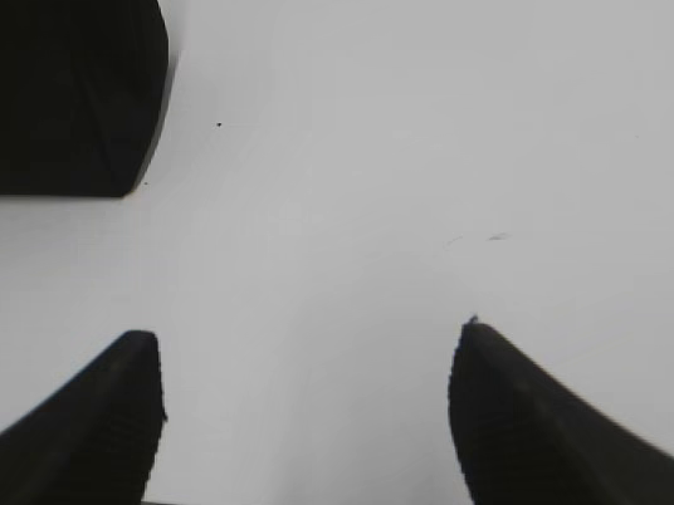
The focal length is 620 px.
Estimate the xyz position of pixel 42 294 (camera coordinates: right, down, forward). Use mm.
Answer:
(-181, 26, 375)

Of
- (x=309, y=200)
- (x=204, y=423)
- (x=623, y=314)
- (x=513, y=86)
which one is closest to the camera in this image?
(x=204, y=423)

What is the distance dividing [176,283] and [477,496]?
299 millimetres

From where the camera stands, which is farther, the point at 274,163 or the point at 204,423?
the point at 274,163

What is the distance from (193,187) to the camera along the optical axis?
422mm

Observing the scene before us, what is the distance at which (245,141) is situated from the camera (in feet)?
1.463

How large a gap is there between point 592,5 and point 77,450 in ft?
1.859

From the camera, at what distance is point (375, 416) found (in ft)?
1.104

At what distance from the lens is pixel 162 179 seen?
1.399 ft

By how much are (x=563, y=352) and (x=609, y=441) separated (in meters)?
0.294

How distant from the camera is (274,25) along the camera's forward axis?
0.517m

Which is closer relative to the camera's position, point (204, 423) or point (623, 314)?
point (204, 423)

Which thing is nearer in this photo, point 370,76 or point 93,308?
point 93,308

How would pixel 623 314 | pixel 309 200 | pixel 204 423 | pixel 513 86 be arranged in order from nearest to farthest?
pixel 204 423 < pixel 623 314 < pixel 309 200 < pixel 513 86

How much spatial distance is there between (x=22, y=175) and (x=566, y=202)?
359 mm

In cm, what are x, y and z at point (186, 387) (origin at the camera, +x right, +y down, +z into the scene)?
(-8.4, 7.6, 34.4)

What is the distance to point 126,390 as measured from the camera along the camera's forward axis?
0.097 metres

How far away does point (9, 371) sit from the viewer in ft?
1.143

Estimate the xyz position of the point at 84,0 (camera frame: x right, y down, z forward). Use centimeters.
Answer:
(-14.6, -14.6, 35.5)

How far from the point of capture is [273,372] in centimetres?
35.0

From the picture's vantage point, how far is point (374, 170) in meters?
0.432

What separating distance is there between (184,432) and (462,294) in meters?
0.180

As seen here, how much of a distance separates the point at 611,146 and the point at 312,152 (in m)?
0.211
